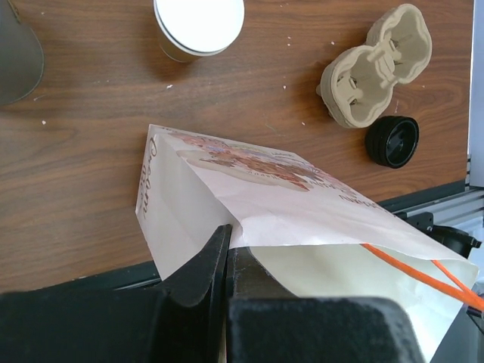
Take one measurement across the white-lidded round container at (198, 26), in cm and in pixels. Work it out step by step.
Actual span ≈ 8.2 cm
Edges: (159, 31), (240, 31)
Span in pixels = 240 - 159 = 81 px
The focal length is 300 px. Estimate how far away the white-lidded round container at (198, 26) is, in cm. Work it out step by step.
Distance from the camera = focal length * actual span / span in pixels = 300 * 8.2 / 81 = 30.4 cm
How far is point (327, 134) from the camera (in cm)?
49.8
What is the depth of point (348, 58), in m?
0.41
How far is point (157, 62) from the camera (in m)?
0.38
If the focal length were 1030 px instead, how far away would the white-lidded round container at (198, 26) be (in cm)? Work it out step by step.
Distance from the camera = focal length * actual span / span in pixels = 1030 * 8.2 / 81 = 104.3 cm
